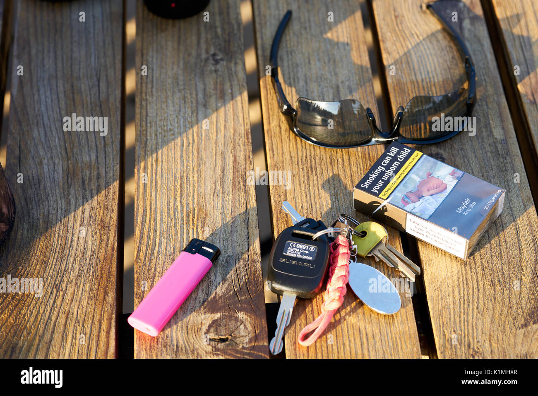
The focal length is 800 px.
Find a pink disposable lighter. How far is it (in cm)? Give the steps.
Pixel: (174, 287)
Opposite edges: (139, 329), (210, 243)
Size in pixels = sqrt((210 - 139)**2 + (329 - 243)**2) = 112 px
Physical size ~ 7.9 cm
Distance from the camera = focal length * physical size / size in pixels = 800 * 7.9 / 112 = 56.4 cm
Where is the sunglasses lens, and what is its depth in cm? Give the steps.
Pixel: (333, 122)
Opposite edges: (297, 114), (370, 130)
Size in pixels = sqrt((370 - 297)**2 + (130 - 114)**2) = 75 px
Physical size ~ 5.9 cm
Distance from the camera = focal length * physical size / size in pixels = 800 * 5.9 / 75 = 62.9 cm
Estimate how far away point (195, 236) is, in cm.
59.5
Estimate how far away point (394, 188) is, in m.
0.576
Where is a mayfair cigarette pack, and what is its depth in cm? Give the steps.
Pixel: (428, 199)
Opposite edges: (362, 177), (493, 222)
Size in pixels = sqrt((493 - 362)**2 + (222 - 177)**2) = 139 px
Physical size ~ 9.9 cm
Distance from the camera = focal length * physical size / size in pixels = 800 * 9.9 / 139 = 57.0 cm
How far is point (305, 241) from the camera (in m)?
0.562
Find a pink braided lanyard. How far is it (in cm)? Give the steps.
Pixel: (331, 290)
Opposite edges: (311, 344), (347, 240)
Size in pixels = sqrt((347 - 311)**2 + (344 - 240)**2) = 110 px
Physical size ~ 7.6 cm
Distance from the camera = focal length * physical size / size in pixels = 800 * 7.6 / 110 = 55.3 cm
